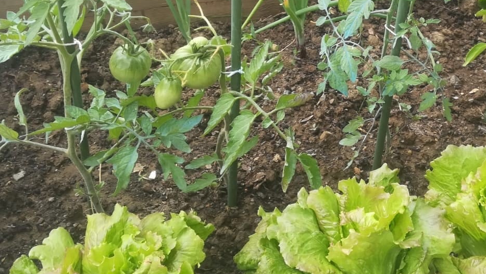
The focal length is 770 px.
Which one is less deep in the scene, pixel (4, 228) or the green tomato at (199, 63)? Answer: green tomato at (199, 63)
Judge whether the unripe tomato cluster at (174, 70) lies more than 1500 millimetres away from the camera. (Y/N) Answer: N
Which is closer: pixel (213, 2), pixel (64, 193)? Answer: pixel (64, 193)
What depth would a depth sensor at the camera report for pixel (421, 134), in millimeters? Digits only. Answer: 1183
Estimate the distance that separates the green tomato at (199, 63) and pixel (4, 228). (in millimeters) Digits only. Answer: 386
